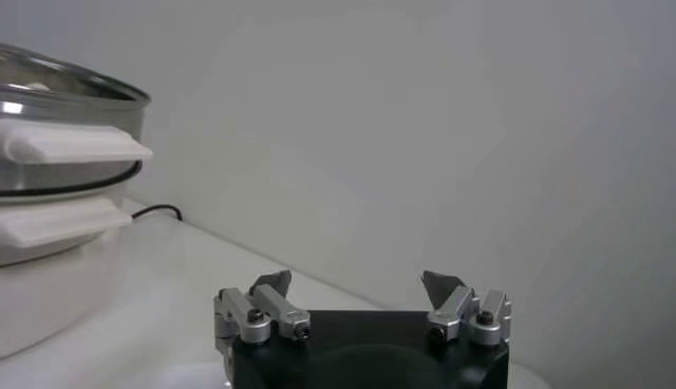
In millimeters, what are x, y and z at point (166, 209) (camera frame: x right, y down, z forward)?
(-315, 25, 618)

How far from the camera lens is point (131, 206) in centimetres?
61.2

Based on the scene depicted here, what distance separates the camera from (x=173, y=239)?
21.48 inches

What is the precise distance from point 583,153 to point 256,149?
462 millimetres

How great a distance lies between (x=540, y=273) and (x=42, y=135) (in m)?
0.547

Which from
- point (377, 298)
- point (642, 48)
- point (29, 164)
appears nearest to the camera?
point (29, 164)

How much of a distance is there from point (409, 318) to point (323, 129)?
15.73 inches

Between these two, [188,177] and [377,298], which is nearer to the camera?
[377,298]

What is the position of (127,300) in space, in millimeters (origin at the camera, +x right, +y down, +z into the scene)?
(-242, 118, 386)

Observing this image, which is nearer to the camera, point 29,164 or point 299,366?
point 299,366

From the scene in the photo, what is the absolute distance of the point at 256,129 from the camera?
1.815 ft

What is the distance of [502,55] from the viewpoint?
0.441m

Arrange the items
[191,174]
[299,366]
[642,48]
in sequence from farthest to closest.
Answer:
[191,174]
[642,48]
[299,366]

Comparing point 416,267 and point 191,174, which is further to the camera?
point 191,174

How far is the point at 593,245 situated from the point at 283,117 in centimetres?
46.9

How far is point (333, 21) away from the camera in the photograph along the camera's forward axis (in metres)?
0.500

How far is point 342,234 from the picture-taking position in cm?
54.1

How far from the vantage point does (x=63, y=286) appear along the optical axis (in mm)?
294

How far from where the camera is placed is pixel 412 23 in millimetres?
466

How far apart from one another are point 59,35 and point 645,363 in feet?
3.495

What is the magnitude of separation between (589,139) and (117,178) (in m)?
0.530

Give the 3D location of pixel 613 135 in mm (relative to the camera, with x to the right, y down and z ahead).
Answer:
(335, -74, 423)

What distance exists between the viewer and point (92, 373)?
0.291 metres
